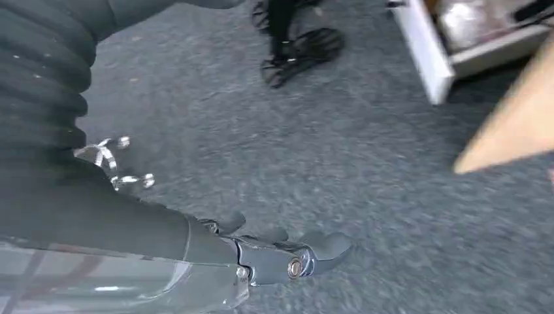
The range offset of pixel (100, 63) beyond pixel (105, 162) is 18.5cm.
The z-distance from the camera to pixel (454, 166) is 60.2cm.
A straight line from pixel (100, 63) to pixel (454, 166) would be 133.9cm long.
